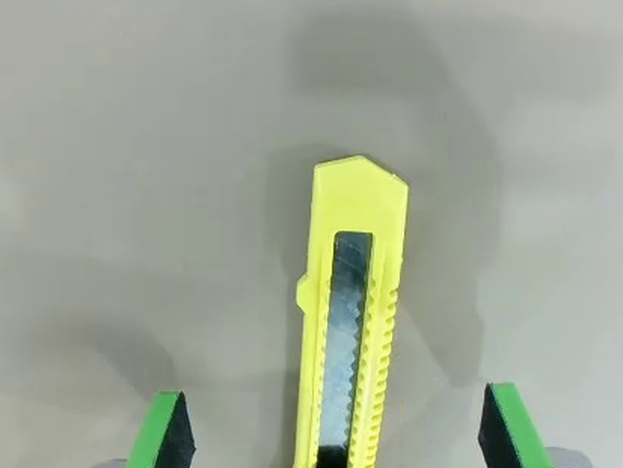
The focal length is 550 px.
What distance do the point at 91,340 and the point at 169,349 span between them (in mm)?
24

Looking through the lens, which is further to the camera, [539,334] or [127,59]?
[539,334]

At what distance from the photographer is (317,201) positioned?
127 millimetres

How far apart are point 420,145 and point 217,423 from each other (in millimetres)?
101

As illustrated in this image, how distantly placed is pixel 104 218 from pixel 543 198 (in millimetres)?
115

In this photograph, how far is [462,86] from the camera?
4.91 inches

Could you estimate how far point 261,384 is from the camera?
15.4 cm

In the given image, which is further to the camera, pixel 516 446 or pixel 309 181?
pixel 309 181

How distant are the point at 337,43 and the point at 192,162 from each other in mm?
45

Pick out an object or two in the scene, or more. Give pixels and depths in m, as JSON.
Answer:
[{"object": "knife", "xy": [343, 352], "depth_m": 0.143}]

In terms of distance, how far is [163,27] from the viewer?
4.65 inches

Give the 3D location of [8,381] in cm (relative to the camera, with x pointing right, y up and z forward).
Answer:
(-9.8, -4.7, 15.3)

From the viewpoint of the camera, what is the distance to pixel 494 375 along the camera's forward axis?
0.15 meters

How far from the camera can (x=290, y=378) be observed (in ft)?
0.51

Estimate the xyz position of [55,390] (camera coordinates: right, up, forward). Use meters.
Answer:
(-0.081, -0.048, 0.154)

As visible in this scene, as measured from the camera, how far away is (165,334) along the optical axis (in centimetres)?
14.7

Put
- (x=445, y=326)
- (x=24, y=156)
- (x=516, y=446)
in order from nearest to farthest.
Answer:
(x=516, y=446)
(x=24, y=156)
(x=445, y=326)

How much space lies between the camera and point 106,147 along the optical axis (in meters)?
0.13
